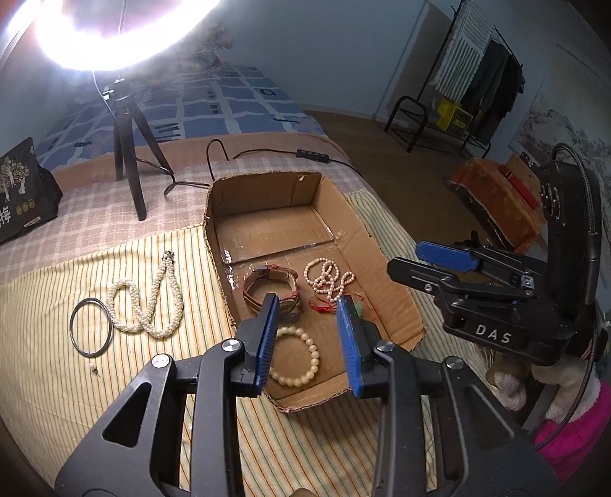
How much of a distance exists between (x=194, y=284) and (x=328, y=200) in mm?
209

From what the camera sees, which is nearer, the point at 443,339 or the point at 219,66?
the point at 443,339

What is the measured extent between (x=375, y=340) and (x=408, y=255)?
0.299 m

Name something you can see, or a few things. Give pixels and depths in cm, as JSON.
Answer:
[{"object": "box", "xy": [397, 302], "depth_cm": 24.4}]

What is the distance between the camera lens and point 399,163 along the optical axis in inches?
54.83

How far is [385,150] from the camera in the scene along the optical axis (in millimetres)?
1465

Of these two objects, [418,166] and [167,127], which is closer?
[167,127]

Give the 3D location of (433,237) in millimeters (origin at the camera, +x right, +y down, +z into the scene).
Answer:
(589, -15, 980)

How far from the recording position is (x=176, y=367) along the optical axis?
0.067m

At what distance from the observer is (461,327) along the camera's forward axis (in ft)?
0.320

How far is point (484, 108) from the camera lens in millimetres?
1382

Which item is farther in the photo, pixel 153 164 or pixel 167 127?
pixel 167 127

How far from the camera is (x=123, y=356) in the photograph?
0.165 meters

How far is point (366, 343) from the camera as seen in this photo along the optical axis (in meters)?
0.081

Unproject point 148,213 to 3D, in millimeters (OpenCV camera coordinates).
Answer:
(-232, -41, 289)

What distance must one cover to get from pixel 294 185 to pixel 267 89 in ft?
2.491

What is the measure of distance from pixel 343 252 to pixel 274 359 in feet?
0.552

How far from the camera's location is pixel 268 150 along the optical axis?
0.456 m
